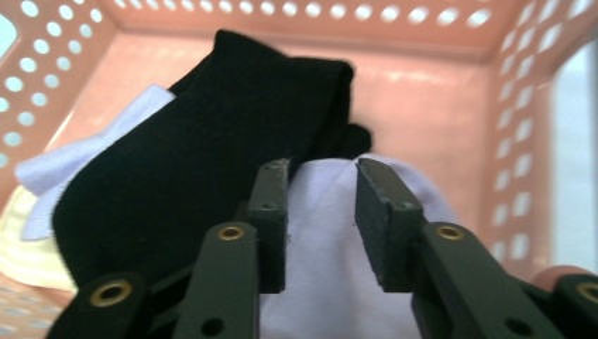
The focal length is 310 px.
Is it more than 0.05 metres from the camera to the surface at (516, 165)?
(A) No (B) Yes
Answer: (B) Yes
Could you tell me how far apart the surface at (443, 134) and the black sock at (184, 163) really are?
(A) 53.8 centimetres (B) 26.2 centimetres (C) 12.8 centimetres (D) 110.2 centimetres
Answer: (C) 12.8 centimetres
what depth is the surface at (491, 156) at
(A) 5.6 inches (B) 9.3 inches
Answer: (A) 5.6 inches
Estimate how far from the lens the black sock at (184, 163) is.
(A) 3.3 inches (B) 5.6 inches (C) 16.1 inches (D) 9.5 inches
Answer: (B) 5.6 inches
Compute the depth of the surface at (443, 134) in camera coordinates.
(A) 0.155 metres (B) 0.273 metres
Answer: (A) 0.155 metres
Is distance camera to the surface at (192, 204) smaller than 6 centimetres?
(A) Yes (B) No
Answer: (B) No
